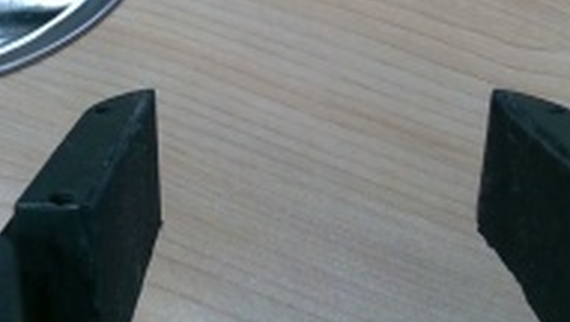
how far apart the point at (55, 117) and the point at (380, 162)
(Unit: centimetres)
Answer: roughly 10 centimetres
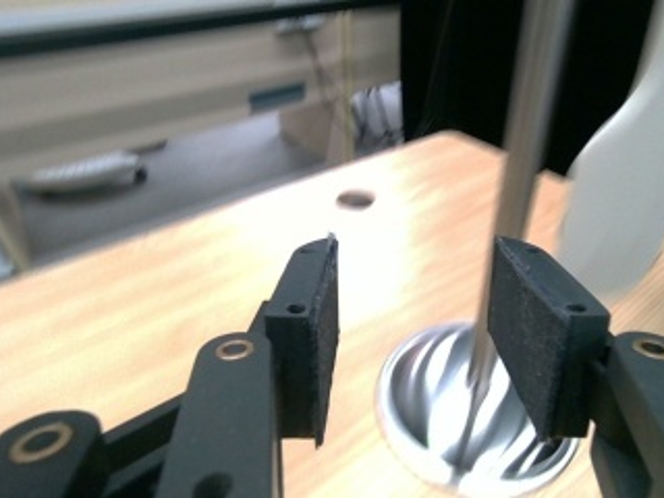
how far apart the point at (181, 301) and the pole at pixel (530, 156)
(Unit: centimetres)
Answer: roughly 34 centimetres
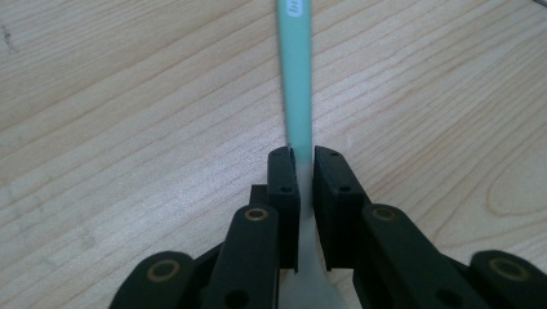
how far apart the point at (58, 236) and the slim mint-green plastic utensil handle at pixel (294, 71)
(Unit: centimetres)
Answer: roughly 11 centimetres
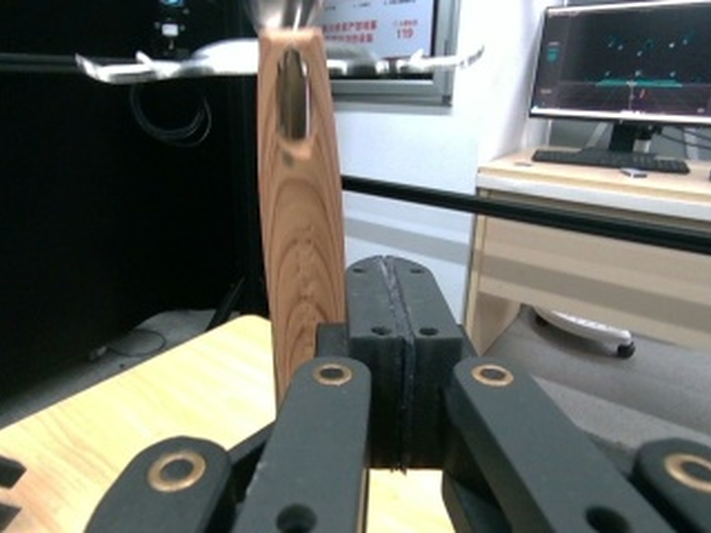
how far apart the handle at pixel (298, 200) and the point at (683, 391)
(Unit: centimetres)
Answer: roughly 186 centimetres
